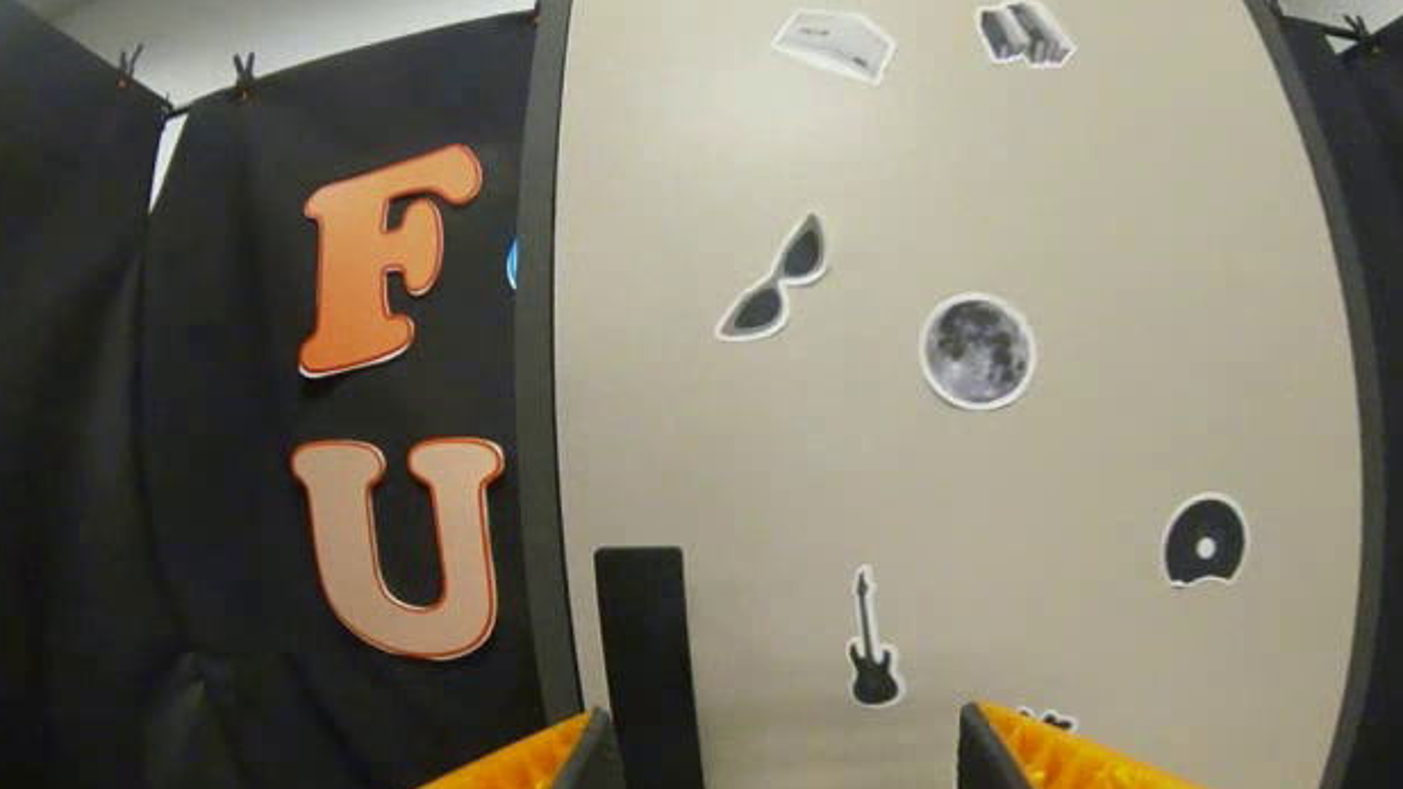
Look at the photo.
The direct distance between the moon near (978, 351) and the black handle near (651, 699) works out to 0.203 metres.
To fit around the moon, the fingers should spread 0.047 metres.
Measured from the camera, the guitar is 0.270 metres away.
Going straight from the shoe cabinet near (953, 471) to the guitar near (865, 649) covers 0.085 metres.
